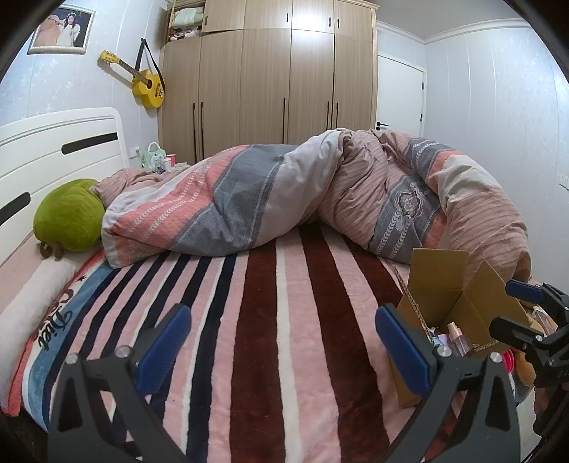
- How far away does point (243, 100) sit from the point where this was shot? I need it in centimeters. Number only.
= 169.0
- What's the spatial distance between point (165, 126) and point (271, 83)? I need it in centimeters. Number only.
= 112.1
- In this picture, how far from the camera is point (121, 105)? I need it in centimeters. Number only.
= 106.0
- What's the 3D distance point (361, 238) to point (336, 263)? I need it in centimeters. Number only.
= 10.3
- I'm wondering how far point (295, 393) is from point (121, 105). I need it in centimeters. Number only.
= 194.3
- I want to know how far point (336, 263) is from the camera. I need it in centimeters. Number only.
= 56.7
